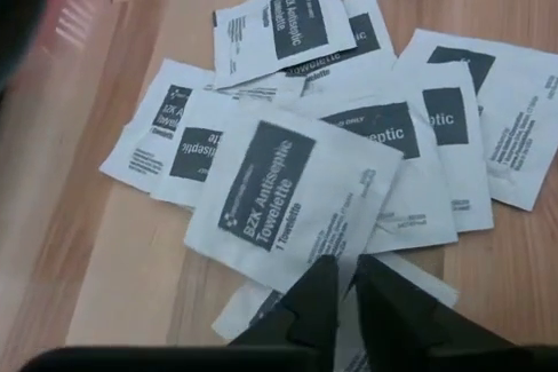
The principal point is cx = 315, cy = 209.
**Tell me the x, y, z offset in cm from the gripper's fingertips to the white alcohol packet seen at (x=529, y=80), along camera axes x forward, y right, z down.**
[0.5, 5.7, -5.9]

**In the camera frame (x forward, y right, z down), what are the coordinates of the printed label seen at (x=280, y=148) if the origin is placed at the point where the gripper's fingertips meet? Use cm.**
[1.7, -2.2, -4.0]

